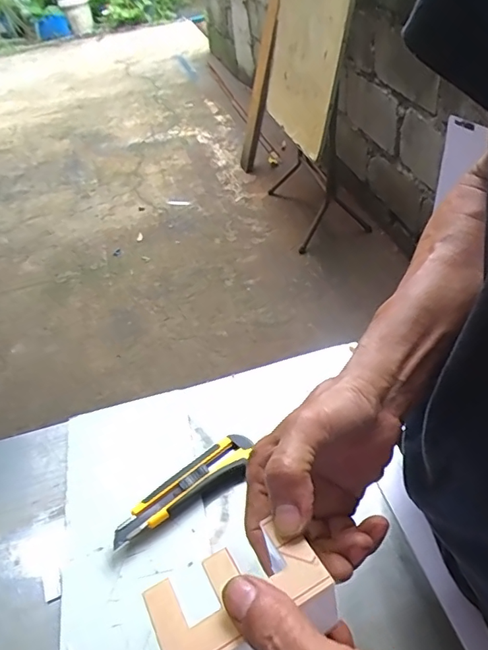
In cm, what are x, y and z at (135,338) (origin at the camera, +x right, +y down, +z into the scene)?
(-37.1, 4.6, 165.9)

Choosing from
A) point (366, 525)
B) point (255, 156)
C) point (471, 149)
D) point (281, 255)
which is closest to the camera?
point (366, 525)

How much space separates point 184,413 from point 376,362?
0.969 feet

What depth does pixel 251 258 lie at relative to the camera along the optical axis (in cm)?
195.6

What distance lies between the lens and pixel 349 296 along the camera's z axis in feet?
5.629

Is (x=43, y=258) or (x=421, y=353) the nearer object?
(x=421, y=353)

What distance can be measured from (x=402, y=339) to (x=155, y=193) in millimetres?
2240

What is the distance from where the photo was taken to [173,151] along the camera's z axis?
2.694m

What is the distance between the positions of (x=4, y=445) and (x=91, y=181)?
7.205 ft

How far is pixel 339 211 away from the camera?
6.369 feet

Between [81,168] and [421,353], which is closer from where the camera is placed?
[421,353]

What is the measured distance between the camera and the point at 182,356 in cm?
161.8

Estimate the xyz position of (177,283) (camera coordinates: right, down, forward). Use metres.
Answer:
(-0.259, -0.162, 1.878)

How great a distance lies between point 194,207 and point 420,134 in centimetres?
107.2

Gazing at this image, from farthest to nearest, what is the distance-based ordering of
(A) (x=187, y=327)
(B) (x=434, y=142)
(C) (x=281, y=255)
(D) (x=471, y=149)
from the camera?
(C) (x=281, y=255) > (A) (x=187, y=327) > (B) (x=434, y=142) > (D) (x=471, y=149)

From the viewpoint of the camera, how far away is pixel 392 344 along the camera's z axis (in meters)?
0.333

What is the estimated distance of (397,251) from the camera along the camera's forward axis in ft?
5.953

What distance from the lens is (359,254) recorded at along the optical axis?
6.390 feet

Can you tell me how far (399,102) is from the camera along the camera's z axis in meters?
1.592

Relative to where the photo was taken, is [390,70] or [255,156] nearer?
[390,70]

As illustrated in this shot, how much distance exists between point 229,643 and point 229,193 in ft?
7.422

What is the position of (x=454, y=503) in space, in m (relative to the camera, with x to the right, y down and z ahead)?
(0.132, 0.112, 0.305)

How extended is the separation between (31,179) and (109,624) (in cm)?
261.8
